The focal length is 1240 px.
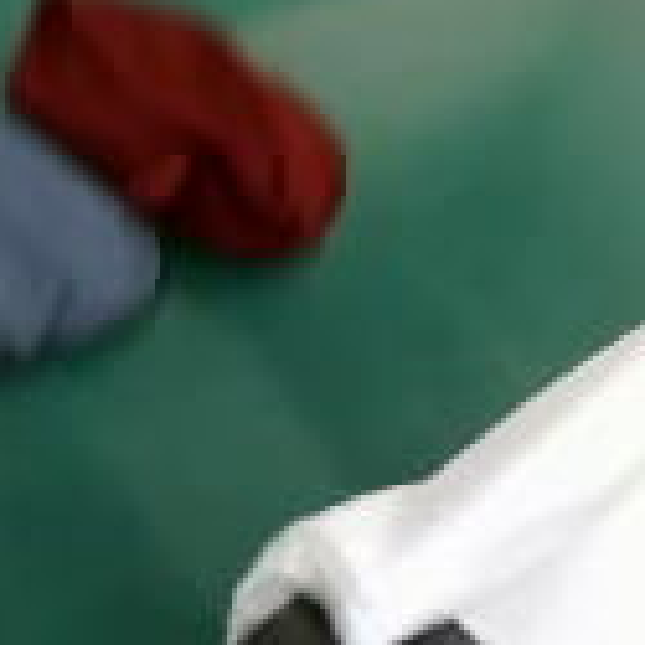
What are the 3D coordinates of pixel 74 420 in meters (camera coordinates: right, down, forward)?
(-0.136, 0.054, 0.684)

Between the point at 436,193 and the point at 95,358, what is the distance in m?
0.26

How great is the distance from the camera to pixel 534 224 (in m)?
0.84

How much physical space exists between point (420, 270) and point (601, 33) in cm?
30.7

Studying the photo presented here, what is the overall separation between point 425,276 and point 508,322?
6.0 centimetres

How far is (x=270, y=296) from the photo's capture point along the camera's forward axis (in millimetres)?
763

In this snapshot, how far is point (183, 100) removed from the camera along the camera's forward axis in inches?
28.38

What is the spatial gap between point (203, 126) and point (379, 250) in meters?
0.15

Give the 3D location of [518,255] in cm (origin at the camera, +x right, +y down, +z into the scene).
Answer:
(12.9, -4.4, 81.9)

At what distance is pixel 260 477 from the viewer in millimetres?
680

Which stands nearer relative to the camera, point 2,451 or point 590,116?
point 2,451

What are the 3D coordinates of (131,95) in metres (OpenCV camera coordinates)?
(-0.108, -0.129, 0.721)

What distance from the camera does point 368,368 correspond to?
0.74m

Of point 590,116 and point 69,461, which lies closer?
point 69,461

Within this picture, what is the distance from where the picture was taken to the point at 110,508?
651mm

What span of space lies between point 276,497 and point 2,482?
144 mm

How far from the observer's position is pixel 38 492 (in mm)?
648

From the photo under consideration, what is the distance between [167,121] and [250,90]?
0.181ft

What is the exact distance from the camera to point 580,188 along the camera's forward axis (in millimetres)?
866

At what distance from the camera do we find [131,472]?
0.67 meters
